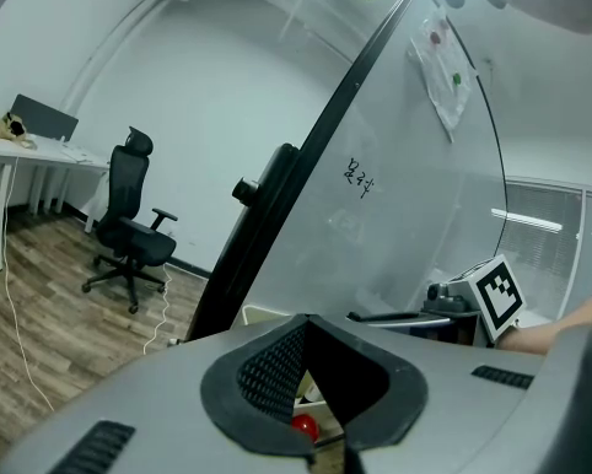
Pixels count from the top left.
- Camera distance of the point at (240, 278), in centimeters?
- 18.0 centimeters
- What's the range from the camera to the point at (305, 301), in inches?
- 9.0 inches
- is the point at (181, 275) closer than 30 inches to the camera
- no
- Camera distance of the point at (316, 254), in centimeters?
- 21.5 centimeters
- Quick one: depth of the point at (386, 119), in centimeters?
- 20.1 centimeters
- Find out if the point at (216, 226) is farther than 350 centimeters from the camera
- no
